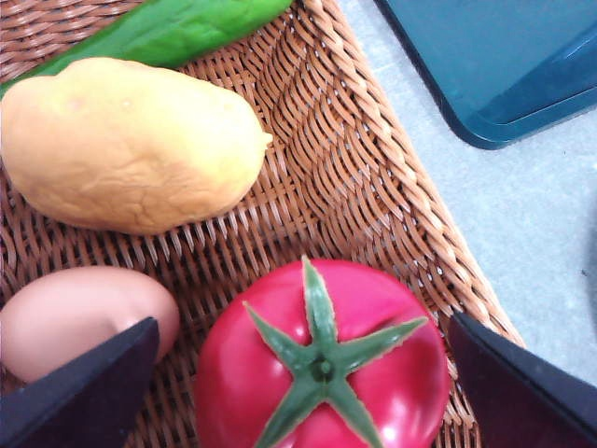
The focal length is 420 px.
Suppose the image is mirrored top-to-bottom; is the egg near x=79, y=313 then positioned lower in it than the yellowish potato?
No.
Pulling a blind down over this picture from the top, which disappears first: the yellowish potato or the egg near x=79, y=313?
The yellowish potato.
